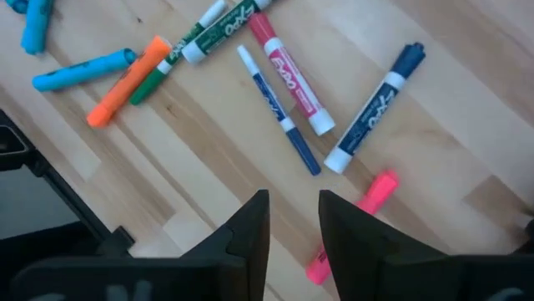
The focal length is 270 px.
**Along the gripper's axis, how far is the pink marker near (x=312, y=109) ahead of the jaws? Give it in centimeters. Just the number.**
13.1

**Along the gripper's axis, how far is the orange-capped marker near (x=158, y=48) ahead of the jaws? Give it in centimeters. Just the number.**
17.8

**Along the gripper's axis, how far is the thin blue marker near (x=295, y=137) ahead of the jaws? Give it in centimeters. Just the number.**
13.4

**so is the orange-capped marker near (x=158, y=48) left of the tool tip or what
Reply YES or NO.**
YES

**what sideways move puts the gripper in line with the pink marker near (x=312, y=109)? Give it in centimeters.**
2.7 right

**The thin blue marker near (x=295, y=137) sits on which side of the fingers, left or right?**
right

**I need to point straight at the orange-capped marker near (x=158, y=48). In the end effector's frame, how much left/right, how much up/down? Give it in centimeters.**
11.5 left / 5.8 up

